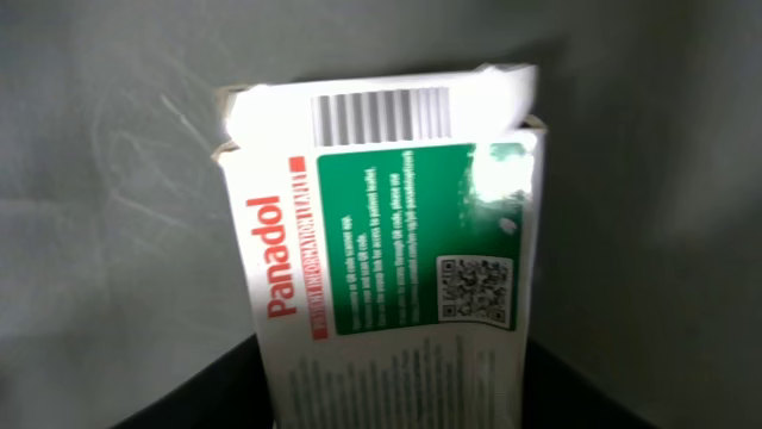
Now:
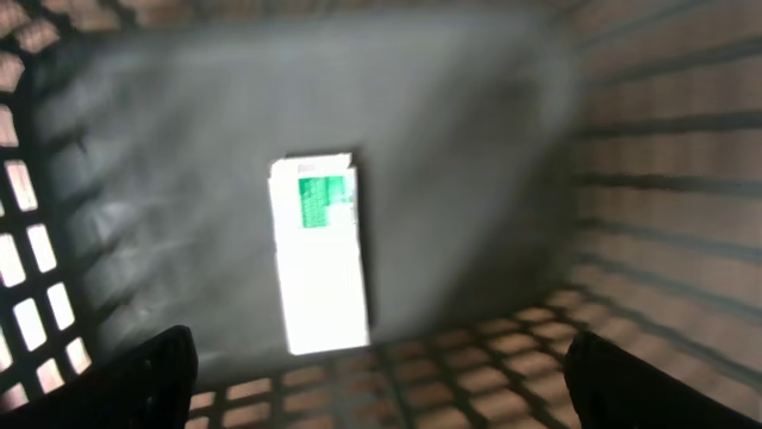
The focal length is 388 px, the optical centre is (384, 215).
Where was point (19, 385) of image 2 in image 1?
out of view
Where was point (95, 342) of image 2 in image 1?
out of view
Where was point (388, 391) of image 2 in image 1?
out of view
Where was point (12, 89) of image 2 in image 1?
out of view
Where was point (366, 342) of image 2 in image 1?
out of view
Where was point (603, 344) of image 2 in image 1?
on the gripper
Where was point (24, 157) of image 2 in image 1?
out of view
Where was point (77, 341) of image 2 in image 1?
out of view
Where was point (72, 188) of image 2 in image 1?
out of view
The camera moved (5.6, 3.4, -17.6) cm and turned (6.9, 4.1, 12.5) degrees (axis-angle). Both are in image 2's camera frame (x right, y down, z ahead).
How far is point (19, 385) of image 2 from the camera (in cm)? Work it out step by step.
In image 1: out of view, so can't triangulate
Depth by eye ≈ 18.7 cm
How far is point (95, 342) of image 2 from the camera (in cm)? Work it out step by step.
In image 1: out of view, so can't triangulate
Depth by eye ≈ 24.2 cm
